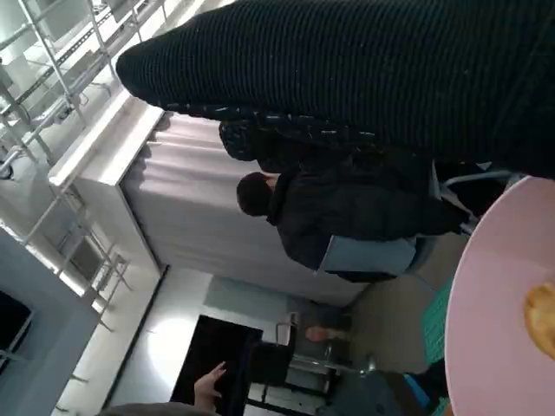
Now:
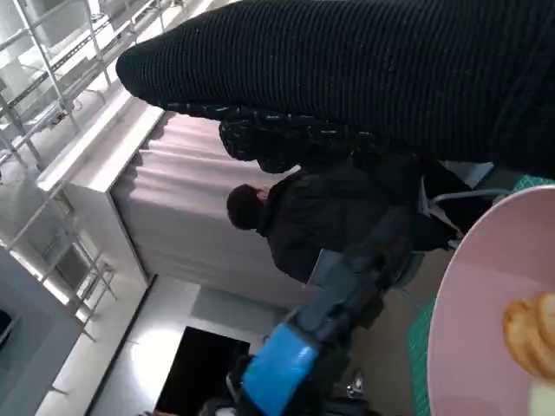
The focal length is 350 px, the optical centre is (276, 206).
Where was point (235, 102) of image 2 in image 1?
on the gripper
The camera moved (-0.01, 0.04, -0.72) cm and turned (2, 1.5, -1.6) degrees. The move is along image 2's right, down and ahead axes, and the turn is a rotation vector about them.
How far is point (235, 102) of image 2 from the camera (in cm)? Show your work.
In image 1: it moves with the camera, so can't triangulate
Estimated depth ≈ 8.2 cm
